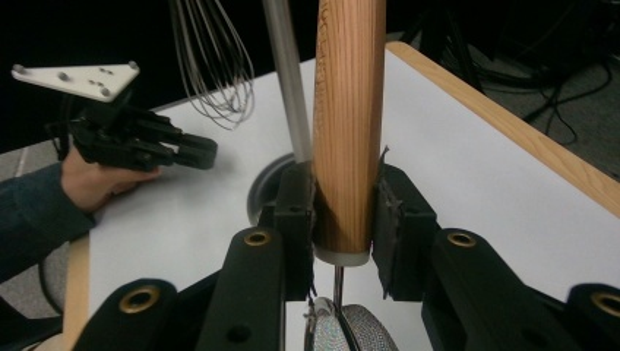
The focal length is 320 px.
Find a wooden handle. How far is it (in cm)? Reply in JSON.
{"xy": [351, 18], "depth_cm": 8.8}
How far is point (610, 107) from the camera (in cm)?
126.8
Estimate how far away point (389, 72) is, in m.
0.501
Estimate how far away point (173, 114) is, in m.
0.492
